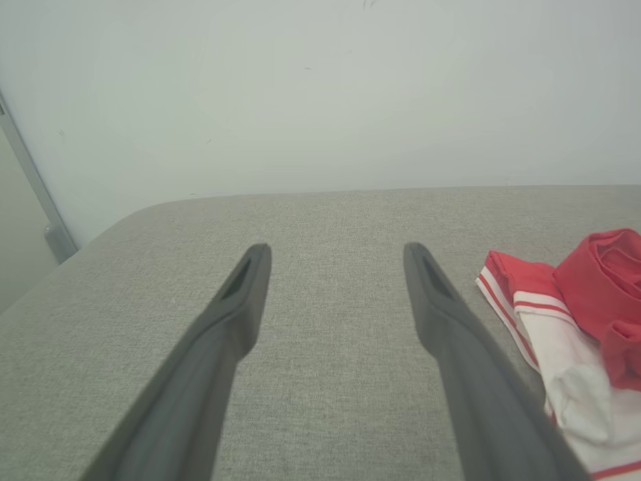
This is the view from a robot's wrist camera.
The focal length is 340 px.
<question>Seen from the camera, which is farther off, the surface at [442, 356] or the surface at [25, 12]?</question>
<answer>Depth comparison of the surface at [442, 356] and the surface at [25, 12]: the farther is the surface at [25, 12].</answer>
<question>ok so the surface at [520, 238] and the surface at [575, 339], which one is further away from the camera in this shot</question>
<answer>For the surface at [520, 238] versus the surface at [575, 339], the deeper object is the surface at [520, 238].</answer>
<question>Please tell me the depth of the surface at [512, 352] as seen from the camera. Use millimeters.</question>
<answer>The z-distance from the camera to the surface at [512, 352] is 220 mm.</answer>
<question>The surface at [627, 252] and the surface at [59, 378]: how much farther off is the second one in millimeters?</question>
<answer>Behind the surface at [627, 252], at a greater camera distance, sits the surface at [59, 378], by 70 mm.</answer>
